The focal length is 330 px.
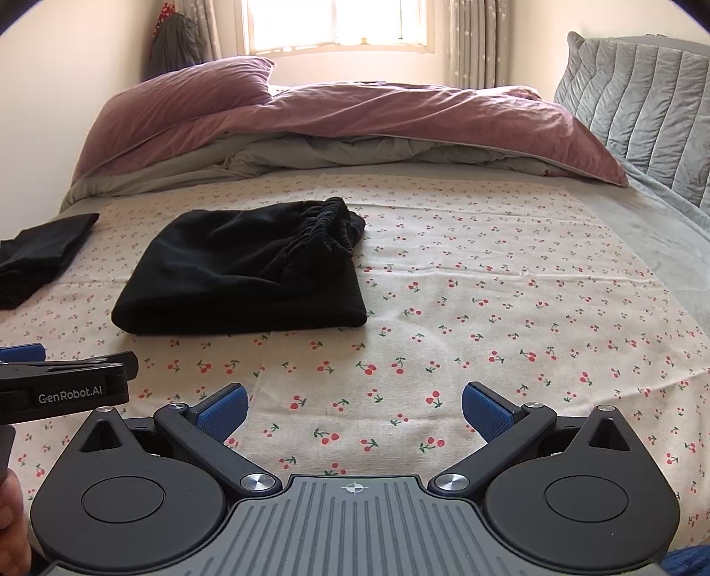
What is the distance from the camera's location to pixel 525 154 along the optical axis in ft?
2.305

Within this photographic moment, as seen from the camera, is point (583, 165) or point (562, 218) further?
point (583, 165)

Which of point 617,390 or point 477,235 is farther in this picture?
point 477,235

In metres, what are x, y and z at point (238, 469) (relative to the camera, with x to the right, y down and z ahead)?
(-0.025, 0.034, 0.061)

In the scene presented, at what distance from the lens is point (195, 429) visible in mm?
74

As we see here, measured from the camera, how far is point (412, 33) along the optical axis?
1.837 metres

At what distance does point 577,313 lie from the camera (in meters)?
0.319

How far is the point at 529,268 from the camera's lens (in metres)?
0.395

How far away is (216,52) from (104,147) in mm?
1740

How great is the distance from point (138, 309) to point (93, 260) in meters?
0.312

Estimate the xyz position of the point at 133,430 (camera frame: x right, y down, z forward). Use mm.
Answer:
(-61, 34, 71)

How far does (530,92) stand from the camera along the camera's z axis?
3.404 ft

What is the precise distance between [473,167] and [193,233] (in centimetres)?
66.7

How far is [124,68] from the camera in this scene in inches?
52.99

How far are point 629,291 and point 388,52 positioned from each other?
2431mm

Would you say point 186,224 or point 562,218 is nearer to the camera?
point 186,224

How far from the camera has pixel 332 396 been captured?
0.257m

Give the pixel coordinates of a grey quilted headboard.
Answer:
(639, 98)
